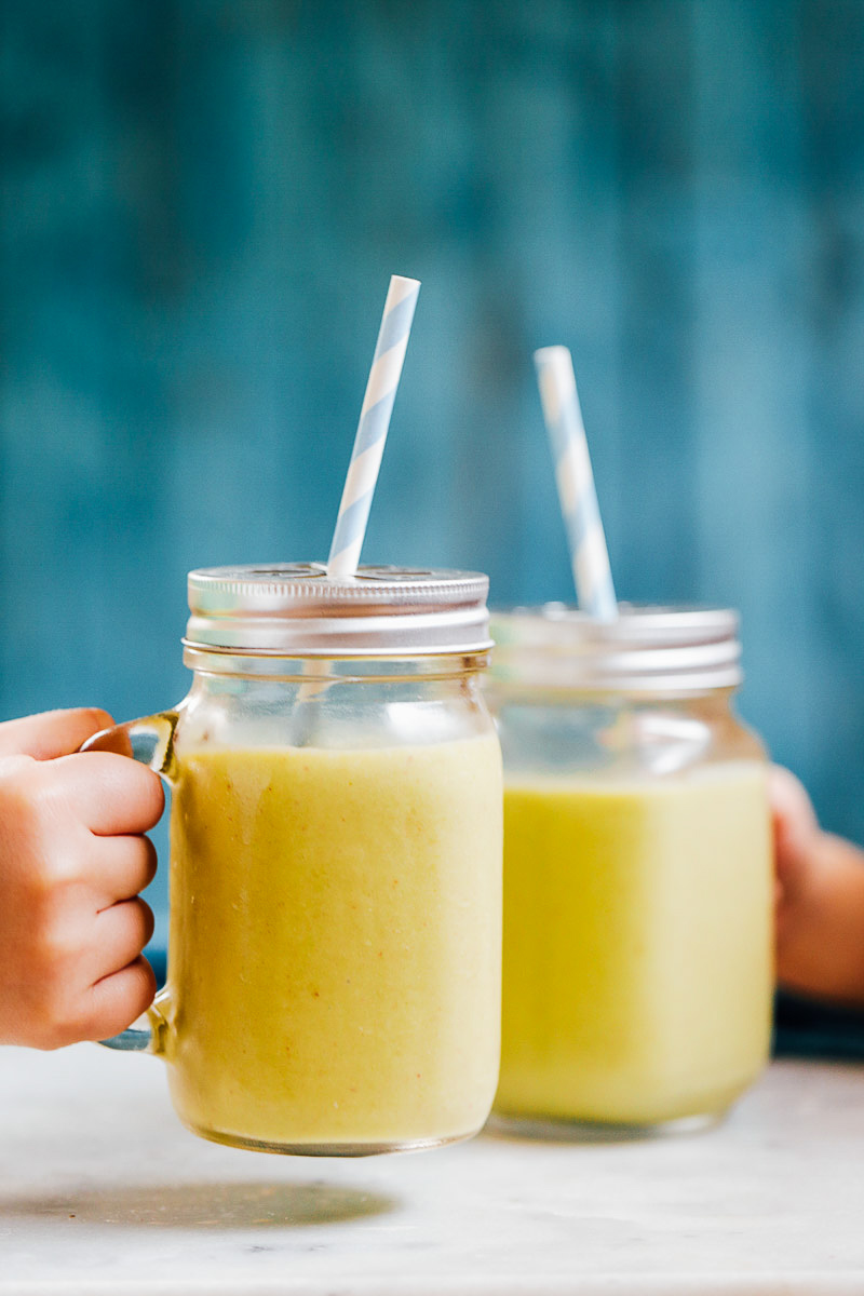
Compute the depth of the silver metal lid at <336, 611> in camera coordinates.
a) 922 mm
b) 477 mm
b) 477 mm

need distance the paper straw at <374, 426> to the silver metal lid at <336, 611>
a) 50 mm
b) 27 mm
a) 50 mm

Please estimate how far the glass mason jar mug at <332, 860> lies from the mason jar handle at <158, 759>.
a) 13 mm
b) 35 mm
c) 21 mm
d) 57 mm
d) 57 mm

